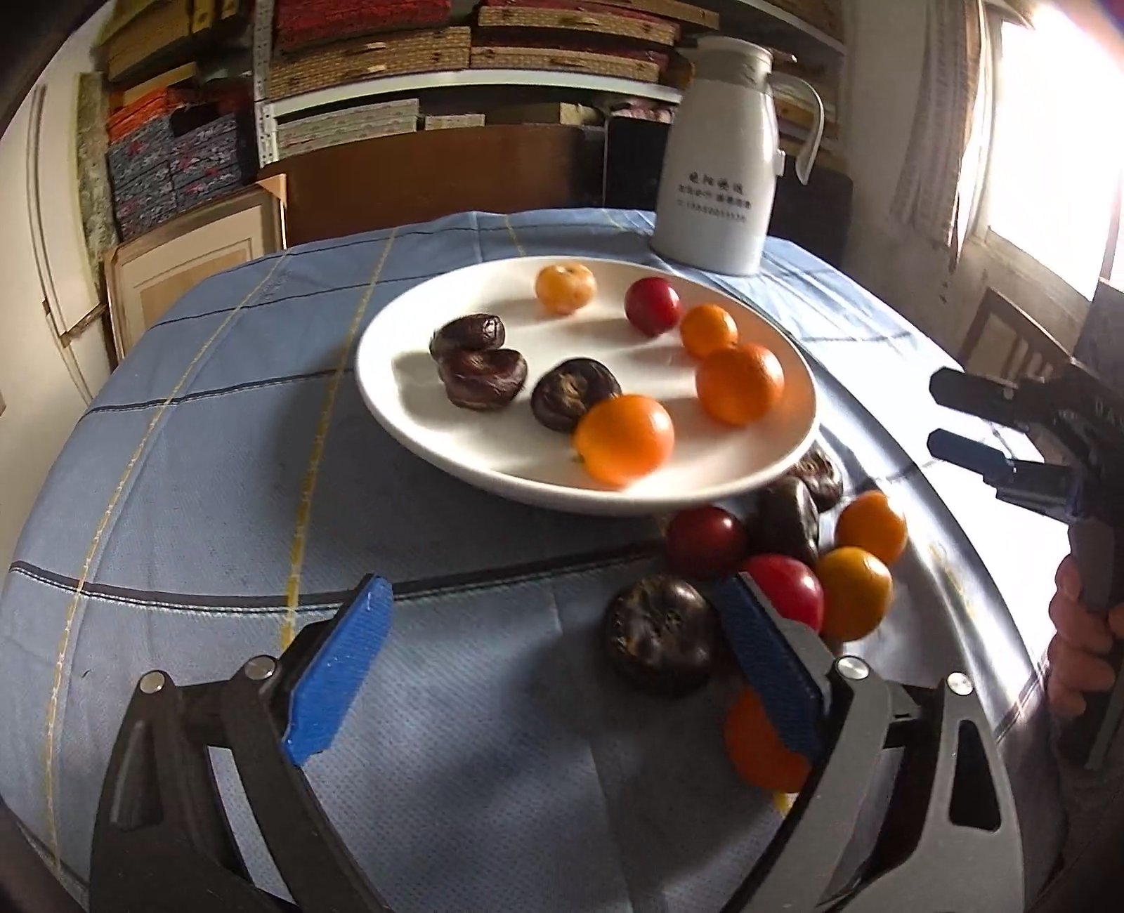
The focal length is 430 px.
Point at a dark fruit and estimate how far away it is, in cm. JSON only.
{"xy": [571, 388], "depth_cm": 19.9}
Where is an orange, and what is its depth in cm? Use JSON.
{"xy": [626, 435], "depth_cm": 16.5}
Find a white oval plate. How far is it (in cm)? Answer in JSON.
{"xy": [501, 451], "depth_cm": 19.2}
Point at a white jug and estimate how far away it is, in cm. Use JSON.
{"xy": [723, 159], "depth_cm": 35.2}
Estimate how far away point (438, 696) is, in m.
0.123
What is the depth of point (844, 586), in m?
0.127
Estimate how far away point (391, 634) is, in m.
0.138
